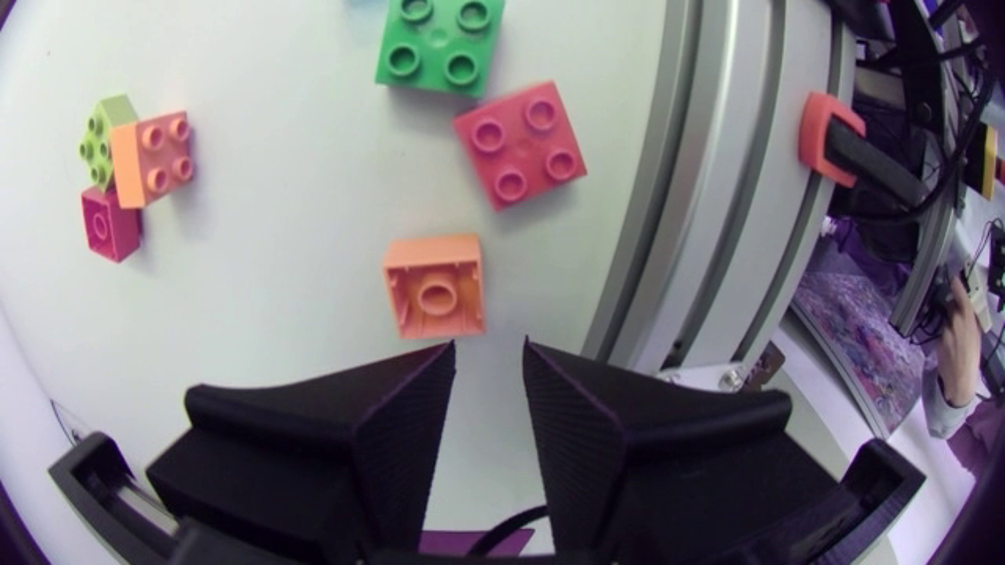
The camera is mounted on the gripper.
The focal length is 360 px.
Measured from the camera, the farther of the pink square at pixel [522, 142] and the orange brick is the orange brick.
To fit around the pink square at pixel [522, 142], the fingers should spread 3 cm.
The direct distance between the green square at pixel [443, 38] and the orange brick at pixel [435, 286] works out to 8 cm.
